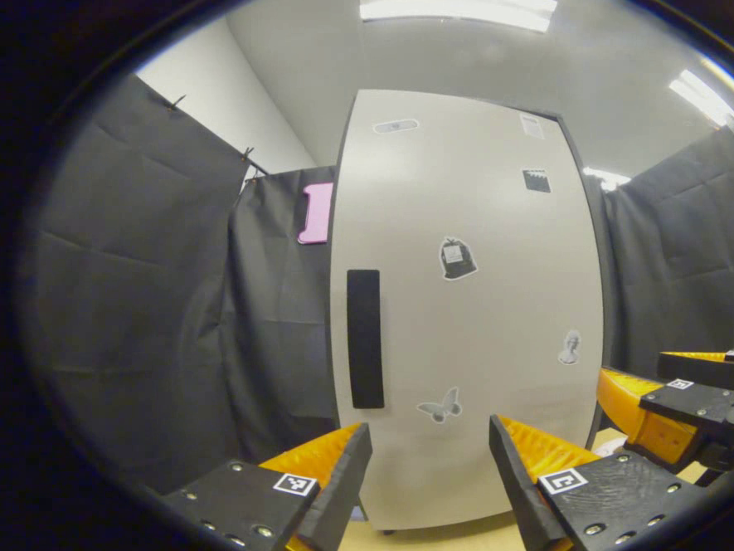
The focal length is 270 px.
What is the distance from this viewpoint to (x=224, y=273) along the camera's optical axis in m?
1.073

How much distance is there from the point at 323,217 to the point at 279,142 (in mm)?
1479

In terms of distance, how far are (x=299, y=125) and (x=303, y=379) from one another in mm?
2547

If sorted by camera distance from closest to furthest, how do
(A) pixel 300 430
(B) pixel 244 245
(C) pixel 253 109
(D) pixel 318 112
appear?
1. (A) pixel 300 430
2. (B) pixel 244 245
3. (C) pixel 253 109
4. (D) pixel 318 112

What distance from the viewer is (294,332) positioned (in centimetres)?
96.4

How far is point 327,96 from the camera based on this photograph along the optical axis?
1.805m

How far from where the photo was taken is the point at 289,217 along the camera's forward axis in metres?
1.167

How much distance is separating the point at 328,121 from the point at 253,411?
2.596 m

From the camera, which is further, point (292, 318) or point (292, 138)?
point (292, 138)

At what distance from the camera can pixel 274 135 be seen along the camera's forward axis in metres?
1.911

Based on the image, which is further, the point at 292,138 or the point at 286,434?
the point at 292,138

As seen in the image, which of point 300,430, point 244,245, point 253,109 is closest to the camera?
point 300,430

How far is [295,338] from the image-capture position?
0.954 metres

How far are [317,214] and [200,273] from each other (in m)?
0.591

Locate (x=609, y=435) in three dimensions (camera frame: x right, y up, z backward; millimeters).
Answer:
(837, -681, -480)

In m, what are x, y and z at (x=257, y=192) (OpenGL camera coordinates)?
(-0.582, 0.473, -1.233)

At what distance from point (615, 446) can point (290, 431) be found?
118.0cm

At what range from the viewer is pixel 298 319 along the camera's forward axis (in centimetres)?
98.4

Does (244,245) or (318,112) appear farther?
(318,112)

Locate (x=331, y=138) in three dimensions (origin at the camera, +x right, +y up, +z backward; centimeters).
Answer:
(-44.3, 159.7, -241.0)

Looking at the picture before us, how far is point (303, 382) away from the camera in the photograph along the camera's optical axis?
894 mm

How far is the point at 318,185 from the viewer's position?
121.0 centimetres

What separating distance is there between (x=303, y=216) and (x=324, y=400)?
0.873 meters
